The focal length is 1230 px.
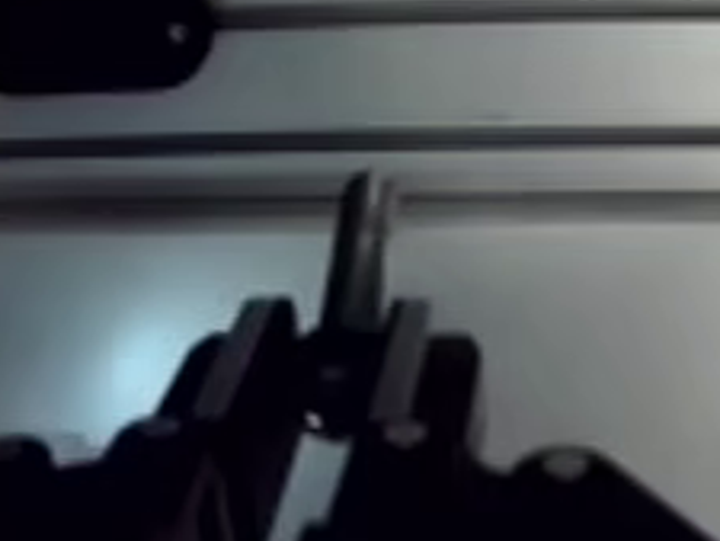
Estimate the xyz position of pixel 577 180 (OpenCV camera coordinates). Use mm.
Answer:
(81, -33, 452)

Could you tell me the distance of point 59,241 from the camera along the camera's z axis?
1.604 feet

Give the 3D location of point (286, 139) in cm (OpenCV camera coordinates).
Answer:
(-2.8, -4.9, 46.5)

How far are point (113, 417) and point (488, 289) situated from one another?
0.182 meters

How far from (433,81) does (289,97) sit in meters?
0.054

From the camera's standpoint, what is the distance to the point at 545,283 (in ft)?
1.526

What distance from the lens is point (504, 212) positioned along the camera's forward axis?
456 millimetres

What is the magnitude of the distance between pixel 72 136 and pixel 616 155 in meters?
0.211

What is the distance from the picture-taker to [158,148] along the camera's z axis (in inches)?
18.75

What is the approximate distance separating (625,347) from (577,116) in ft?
0.324

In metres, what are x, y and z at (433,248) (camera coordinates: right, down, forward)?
(0.028, -0.008, 0.464)

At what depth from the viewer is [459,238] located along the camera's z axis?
45.9cm

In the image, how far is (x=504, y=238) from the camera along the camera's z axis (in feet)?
1.497

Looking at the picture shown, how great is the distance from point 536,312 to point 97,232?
0.176 metres

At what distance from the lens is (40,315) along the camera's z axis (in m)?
0.511

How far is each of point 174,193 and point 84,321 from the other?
2.85 inches

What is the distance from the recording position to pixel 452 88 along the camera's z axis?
440mm

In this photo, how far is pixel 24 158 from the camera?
0.486 metres
